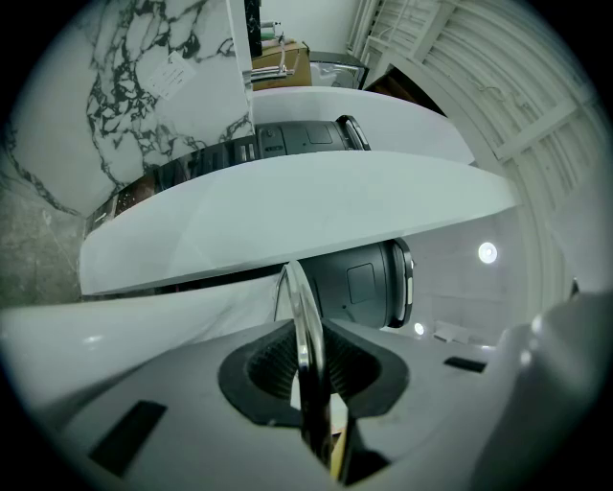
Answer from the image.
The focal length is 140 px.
Which sits in front relative to the camera, the spot at (343, 243) or the spot at (397, 325)? Reply in plain English. Looks like the spot at (343, 243).
The spot at (376, 206) is it farther from camera than the spot at (374, 311)? Return a boolean. false
Give the depth of the spot at (362, 284) relative to the camera. No need to be exact. Reply in plain English. 57 centimeters from the camera.
Estimate how far from the lens the spot at (222, 191) is. No need to be exact. Reply in plain English. It's 26 centimeters away.
Depth estimate for the spot at (308, 143), please. No need to be exact. Reply in plain English. The camera is 64 centimeters from the spot at (308, 143).
